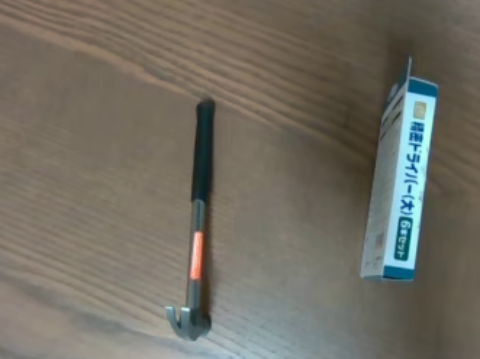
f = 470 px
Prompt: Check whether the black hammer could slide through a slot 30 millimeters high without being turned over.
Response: no

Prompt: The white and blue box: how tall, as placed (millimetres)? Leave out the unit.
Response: 78

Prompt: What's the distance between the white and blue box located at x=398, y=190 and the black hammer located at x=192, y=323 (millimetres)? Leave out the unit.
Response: 163

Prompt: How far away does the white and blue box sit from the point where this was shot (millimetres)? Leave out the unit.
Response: 304

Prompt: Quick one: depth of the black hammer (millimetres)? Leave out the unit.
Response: 318

